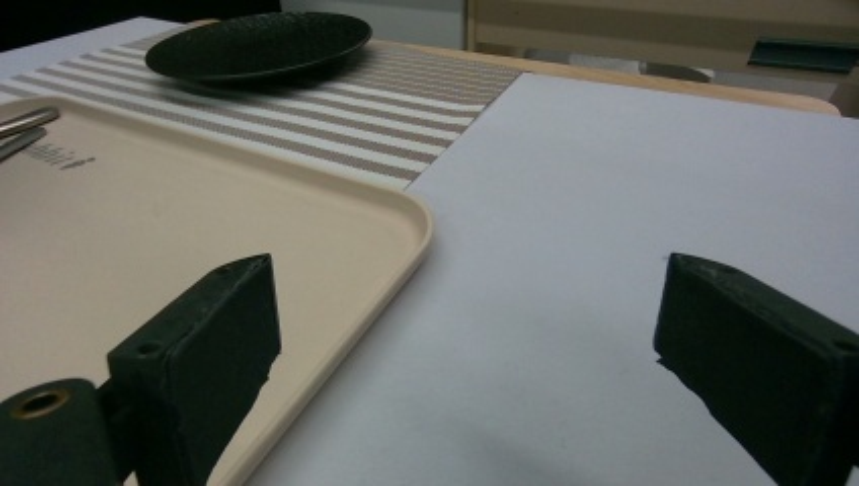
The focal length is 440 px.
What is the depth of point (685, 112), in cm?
31.8
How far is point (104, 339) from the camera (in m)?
0.173
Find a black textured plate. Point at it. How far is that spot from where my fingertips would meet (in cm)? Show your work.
Where the fingertips would meet: pixel (463, 276), depth ≈ 11.2 cm
Black textured plate: pixel (270, 45), depth ≈ 44.7 cm
Ahead = object depth − fingertip depth = 44.7 − 11.2 = 33.5 cm
Right of the fingertips ≈ -17.0 cm
Down from the fingertips ≈ -21.1 cm
Straight-line distance = √(ahead² + right² + down²) = √(33.5² + (-17.0)² + (-21.1)²) = 43.1 cm
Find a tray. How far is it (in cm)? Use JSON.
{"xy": [138, 201], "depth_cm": 24.7}
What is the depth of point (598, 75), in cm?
42.4
